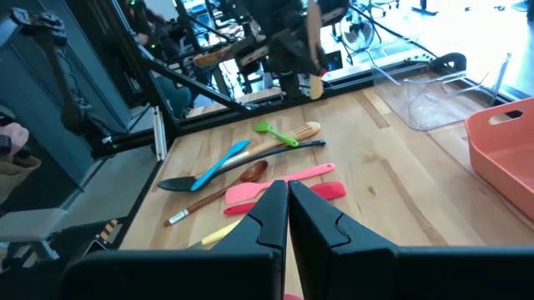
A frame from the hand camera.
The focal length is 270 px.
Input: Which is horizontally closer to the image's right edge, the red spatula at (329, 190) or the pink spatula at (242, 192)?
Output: the red spatula
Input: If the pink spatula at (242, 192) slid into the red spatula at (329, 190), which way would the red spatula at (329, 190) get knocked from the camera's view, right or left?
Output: right
